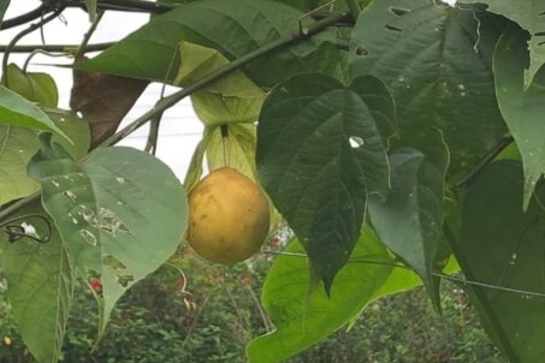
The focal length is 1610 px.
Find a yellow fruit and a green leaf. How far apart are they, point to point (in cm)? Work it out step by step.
Yellow fruit: pixel (227, 216), depth ≈ 116.5 cm
Green leaf: pixel (221, 36), depth ≈ 117.5 cm
Gap in the image plane ≈ 13.2 cm
Depth gap = 117.5 - 116.5 = 1.0 cm
Distance = √(gap in the image plane² + depth gap²) = √(13.2² + 1.0²) = 13.2 cm
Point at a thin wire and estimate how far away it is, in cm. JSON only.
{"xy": [529, 295], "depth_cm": 121.2}
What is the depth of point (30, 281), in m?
1.211
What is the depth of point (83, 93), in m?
1.203
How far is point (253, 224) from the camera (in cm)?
117.4
